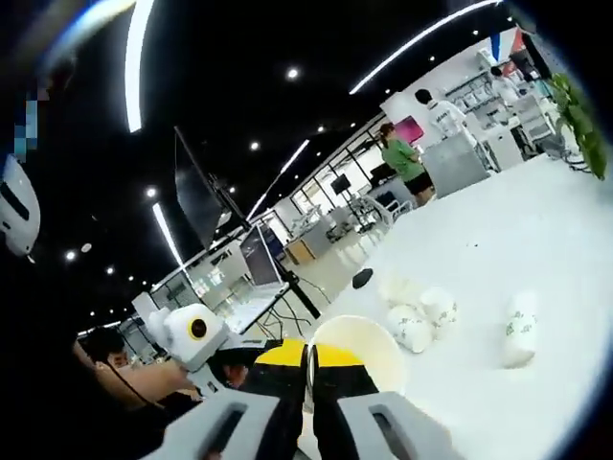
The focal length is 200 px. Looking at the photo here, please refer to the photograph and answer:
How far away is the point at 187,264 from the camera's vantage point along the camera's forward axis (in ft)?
16.40

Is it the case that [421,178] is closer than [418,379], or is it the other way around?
[418,379]

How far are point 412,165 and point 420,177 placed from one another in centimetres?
17.7

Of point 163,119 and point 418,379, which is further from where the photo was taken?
point 163,119

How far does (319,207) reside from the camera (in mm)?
5473

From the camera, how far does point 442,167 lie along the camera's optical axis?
118.9 centimetres

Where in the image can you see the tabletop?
[536, 231]

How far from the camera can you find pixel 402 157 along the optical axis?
75.70 inches

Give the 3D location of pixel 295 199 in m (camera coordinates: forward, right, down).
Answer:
(6.109, -0.387, -1.484)

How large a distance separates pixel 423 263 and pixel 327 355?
0.57m

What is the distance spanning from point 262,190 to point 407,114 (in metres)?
4.36

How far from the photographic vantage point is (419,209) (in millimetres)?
1042

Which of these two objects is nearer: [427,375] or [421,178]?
[427,375]

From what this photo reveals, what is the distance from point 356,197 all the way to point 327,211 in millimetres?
944

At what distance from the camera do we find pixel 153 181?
220.9 centimetres

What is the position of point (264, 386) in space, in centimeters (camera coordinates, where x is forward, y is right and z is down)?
(6.1, -1.6, 5.2)

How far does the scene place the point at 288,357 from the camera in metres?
0.09

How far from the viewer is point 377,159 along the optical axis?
4.95 meters
